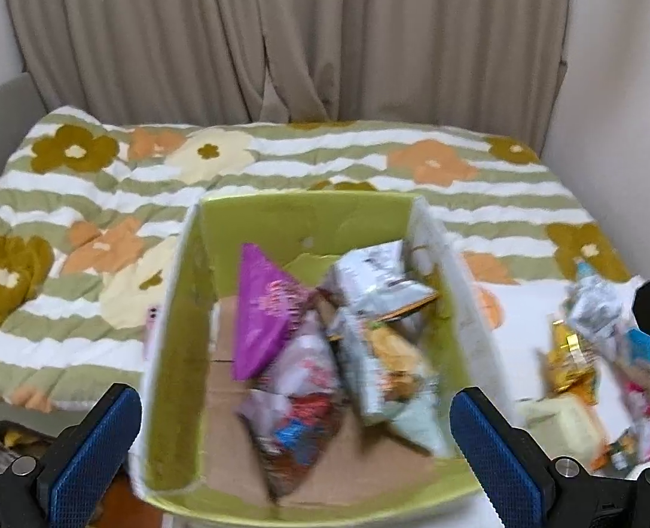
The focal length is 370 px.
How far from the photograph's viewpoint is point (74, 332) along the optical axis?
23.12 inches

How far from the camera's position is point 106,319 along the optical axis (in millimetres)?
623

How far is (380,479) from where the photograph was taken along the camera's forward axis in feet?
0.940

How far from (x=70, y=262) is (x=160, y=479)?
0.728 meters

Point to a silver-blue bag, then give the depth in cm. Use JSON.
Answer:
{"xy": [596, 313], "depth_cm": 37.8}

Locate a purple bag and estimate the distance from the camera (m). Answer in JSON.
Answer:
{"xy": [261, 307], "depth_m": 0.314}

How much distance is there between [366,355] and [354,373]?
0.021m

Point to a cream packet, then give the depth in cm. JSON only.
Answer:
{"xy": [554, 427], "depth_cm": 28.8}

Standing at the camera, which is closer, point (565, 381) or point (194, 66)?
point (565, 381)

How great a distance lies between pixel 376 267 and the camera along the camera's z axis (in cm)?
37.5

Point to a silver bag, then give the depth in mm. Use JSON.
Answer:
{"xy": [381, 277], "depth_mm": 362}

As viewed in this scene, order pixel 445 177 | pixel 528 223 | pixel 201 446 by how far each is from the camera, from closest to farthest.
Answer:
1. pixel 201 446
2. pixel 528 223
3. pixel 445 177

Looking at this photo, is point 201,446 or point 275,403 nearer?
point 275,403

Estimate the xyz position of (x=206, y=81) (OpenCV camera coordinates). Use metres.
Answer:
(-0.403, -0.653, 1.138)

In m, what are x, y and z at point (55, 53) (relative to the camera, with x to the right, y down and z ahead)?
(-0.934, -0.786, 0.893)

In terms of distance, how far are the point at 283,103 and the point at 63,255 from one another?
90.2 cm

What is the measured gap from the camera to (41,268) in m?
0.675

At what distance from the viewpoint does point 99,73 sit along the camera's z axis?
1.006m

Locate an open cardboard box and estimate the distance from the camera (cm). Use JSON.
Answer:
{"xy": [177, 373], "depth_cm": 27.1}

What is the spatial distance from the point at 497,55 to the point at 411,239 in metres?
1.190

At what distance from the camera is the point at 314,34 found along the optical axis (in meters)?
1.076

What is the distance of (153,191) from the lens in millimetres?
955
